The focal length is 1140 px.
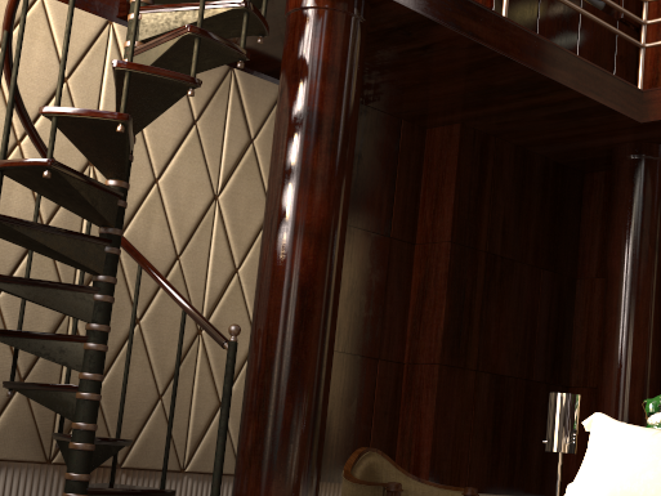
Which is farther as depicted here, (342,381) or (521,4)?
(521,4)

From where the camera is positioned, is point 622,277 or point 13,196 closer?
point 13,196

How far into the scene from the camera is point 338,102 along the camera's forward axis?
4.24m

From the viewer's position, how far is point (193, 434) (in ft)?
15.9

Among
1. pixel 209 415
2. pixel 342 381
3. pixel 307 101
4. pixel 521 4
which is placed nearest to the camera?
pixel 307 101

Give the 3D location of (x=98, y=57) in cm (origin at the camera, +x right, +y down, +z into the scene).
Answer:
(-91, -76, 469)

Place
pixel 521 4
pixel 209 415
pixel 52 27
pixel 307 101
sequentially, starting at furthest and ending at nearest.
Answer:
1. pixel 521 4
2. pixel 209 415
3. pixel 52 27
4. pixel 307 101

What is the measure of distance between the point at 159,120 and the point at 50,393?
1.34 metres

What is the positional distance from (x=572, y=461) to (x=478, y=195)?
156cm

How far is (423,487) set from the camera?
4930mm

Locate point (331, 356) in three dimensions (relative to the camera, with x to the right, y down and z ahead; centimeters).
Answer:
(1, 39, 417)

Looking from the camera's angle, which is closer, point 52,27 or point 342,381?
point 52,27

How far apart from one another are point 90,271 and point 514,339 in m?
2.65

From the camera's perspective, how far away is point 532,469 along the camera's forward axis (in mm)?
5944

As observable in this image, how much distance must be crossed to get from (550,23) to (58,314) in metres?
3.00

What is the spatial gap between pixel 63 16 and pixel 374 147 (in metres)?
1.69

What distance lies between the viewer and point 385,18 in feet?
14.8

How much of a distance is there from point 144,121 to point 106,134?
0.84 feet

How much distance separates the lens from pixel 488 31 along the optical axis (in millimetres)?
4677

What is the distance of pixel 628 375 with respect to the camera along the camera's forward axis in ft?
18.0

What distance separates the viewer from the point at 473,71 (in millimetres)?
4968

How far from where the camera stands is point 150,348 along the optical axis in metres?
4.75

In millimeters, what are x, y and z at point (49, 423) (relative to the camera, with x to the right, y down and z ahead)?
(-1060, 667, 4440)
